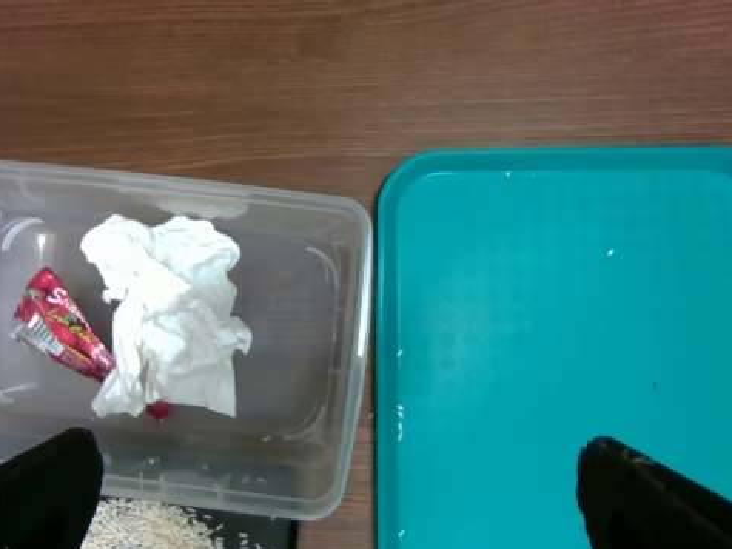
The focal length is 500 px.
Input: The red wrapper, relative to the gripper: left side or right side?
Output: For the red wrapper, it's left.
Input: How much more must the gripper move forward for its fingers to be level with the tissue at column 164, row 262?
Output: Looks like 24.9cm.
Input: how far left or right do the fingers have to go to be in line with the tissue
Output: Something like 12.5cm to the left.
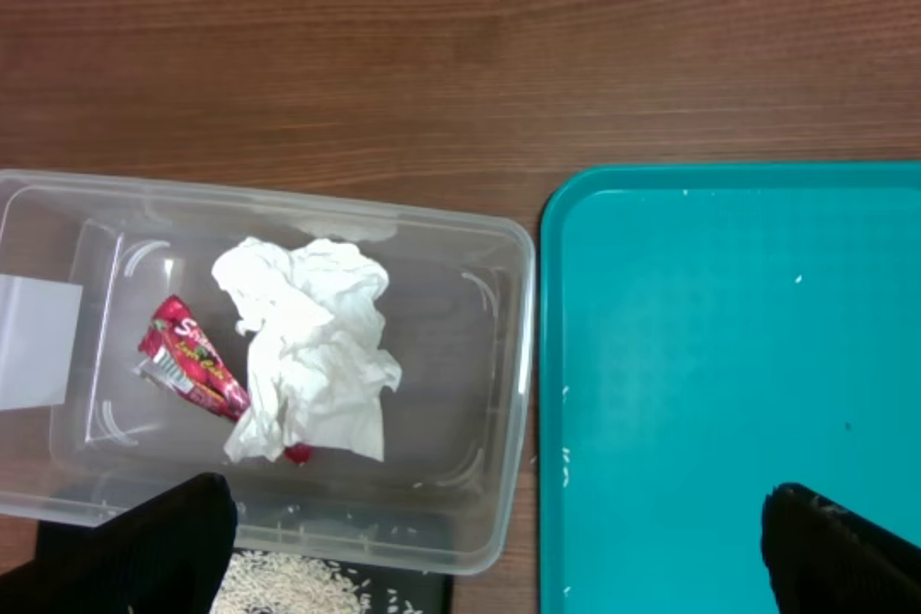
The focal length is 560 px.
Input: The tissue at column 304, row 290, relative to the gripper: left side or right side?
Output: For the tissue, it's left.
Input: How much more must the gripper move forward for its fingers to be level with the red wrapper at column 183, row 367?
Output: Looks like 22.9cm.
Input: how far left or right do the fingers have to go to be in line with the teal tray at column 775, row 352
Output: Something like 18.8cm to the right.
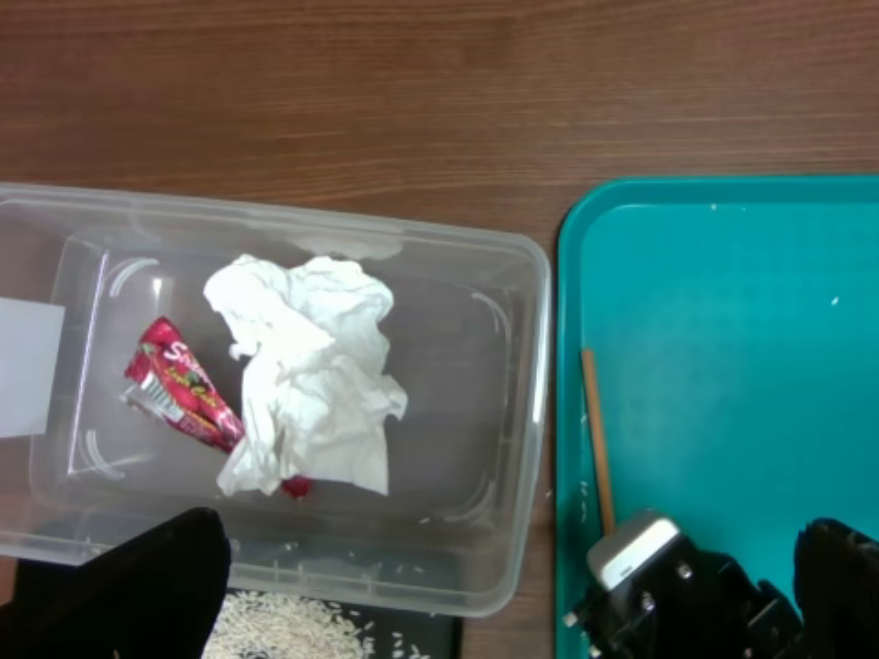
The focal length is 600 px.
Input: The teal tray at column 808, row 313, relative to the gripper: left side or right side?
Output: For the teal tray, it's right.
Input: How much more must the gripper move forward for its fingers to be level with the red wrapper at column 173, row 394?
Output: Looks like 22.9cm.
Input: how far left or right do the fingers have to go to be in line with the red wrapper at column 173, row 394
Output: Something like 20.4cm to the left.
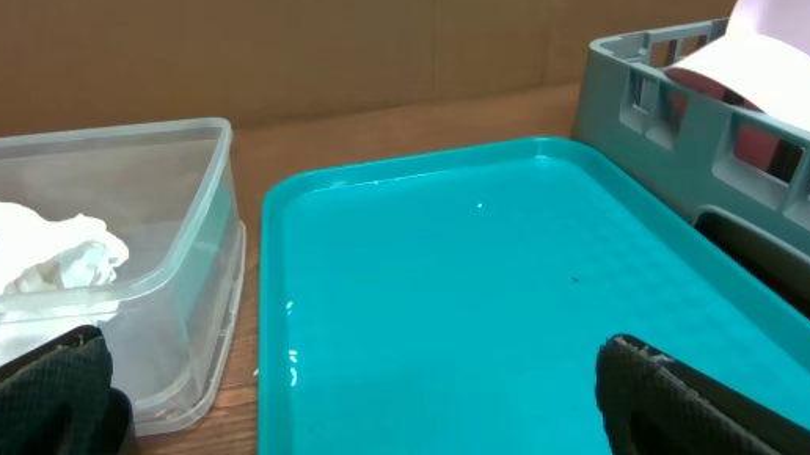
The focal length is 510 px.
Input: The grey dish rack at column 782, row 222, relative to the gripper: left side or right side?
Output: For the grey dish rack, it's right.
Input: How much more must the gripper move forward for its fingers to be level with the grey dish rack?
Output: Looks like 18.8cm.
